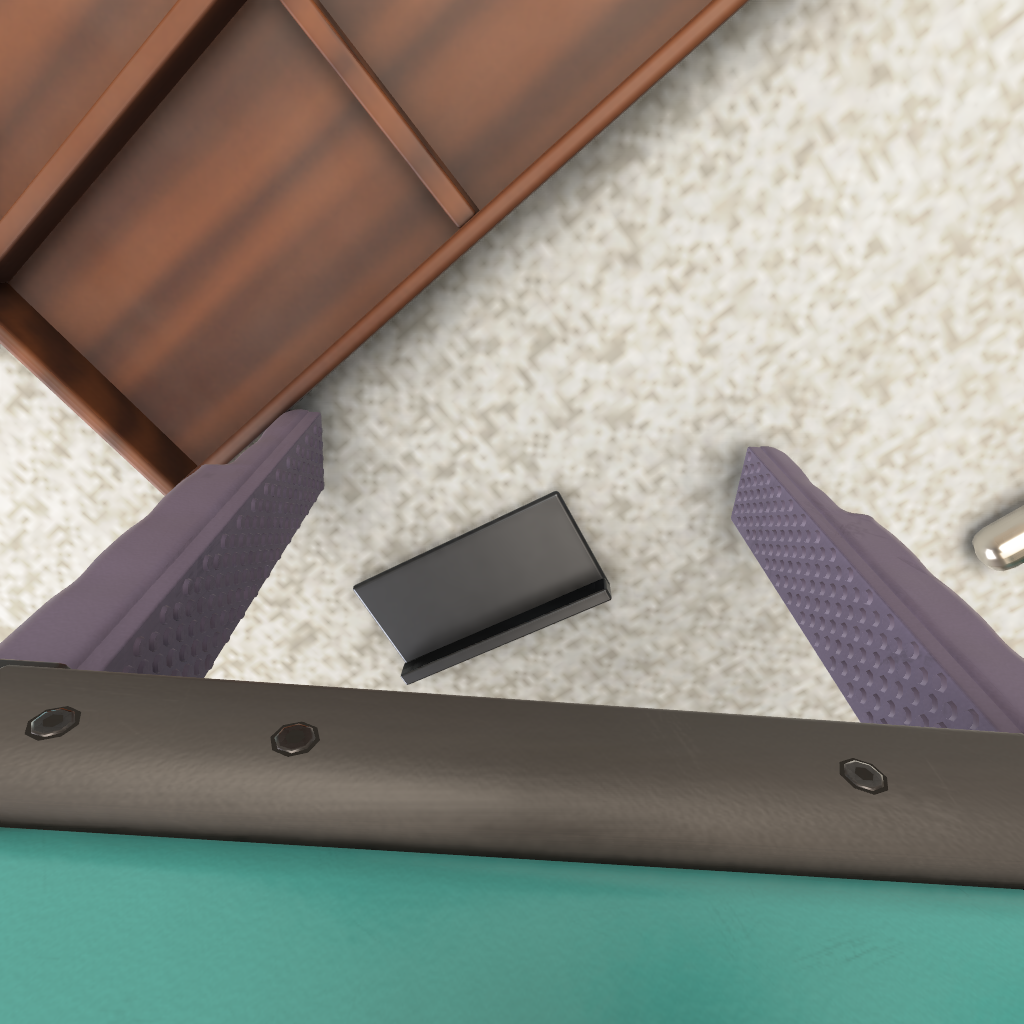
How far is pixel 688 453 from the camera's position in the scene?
0.22 m

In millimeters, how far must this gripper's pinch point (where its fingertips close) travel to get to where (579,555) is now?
40

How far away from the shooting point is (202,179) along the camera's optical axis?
18.7cm

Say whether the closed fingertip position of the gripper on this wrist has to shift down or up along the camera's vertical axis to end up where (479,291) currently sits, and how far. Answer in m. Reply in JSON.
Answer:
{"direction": "up", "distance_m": 0.050}

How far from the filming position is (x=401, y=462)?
8.80 inches

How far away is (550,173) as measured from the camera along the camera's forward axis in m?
0.17

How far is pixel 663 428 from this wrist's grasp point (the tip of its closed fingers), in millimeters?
43

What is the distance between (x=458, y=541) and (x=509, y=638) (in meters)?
0.04

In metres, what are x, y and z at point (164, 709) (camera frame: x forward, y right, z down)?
(0.073, -0.036, 0.021)

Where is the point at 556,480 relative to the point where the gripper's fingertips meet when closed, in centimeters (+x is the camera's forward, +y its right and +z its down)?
(1.6, 0.8, 0.3)

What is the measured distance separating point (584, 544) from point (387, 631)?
0.08m

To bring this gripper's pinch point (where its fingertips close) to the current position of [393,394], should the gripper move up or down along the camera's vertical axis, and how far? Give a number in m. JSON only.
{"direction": "up", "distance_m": 0.023}

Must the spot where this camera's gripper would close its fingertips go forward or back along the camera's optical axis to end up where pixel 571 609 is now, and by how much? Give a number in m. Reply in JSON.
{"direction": "forward", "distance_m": 0.023}

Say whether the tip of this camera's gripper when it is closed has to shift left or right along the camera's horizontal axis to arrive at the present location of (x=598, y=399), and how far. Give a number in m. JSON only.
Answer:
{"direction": "right", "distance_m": 0.020}

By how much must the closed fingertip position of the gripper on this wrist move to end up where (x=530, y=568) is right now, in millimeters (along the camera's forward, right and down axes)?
(26, 0, 32)

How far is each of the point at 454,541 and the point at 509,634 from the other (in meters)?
0.04

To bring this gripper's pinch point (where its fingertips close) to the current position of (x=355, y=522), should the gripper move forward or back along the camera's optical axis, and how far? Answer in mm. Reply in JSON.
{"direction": "forward", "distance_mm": 26}

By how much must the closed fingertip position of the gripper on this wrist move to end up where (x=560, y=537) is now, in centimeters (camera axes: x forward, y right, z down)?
(2.1, 1.0, 2.2)

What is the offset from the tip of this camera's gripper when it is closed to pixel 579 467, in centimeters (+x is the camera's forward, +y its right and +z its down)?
(1.3, 1.5, -0.1)

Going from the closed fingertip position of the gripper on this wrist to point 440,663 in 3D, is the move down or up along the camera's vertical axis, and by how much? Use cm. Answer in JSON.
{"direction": "down", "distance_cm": 6.6}
